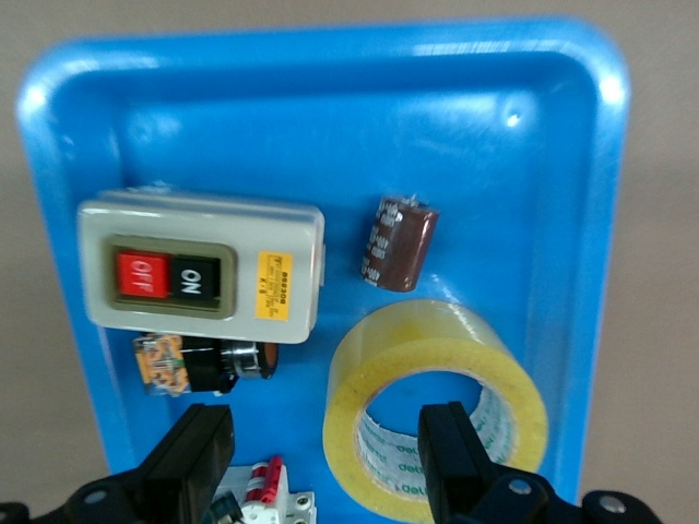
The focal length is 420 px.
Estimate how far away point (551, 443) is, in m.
0.241
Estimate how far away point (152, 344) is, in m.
0.212
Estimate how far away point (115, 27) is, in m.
0.196
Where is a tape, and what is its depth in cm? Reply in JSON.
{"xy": [421, 352], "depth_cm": 19.6}
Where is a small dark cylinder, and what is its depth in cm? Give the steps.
Location: (399, 243)
Edge pixels: (383, 287), (413, 198)
Apparent size = sqrt((413 - 383)^2 + (287 - 198)^2) = 94 px
Physical size ≈ 4.6 cm
Depth = focal length * physical size / apparent size = 420 * 4.6 / 94 = 20.6 cm
